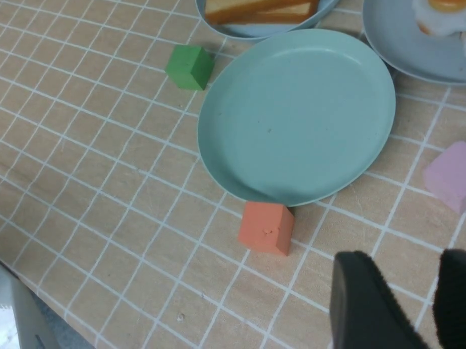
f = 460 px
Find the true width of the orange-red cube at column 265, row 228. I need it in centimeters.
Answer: 4.5 cm
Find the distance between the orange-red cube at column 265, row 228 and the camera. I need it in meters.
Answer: 0.375 m
